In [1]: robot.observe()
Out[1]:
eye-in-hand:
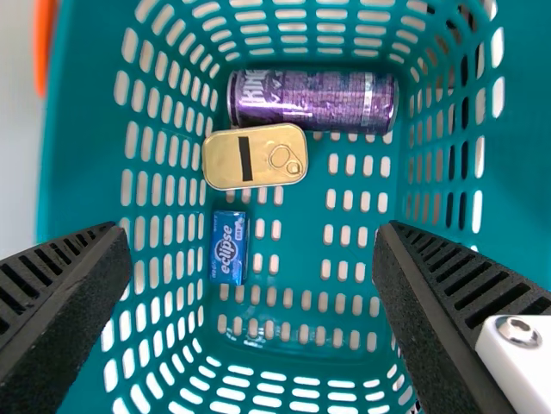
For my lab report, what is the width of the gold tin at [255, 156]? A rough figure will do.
6 cm
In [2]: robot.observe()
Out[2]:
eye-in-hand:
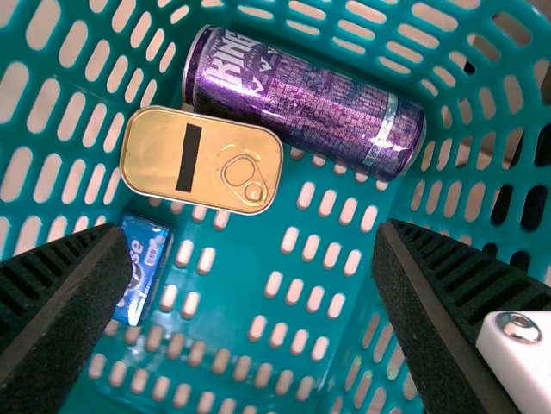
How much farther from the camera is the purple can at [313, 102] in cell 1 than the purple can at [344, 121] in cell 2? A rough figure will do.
10 cm
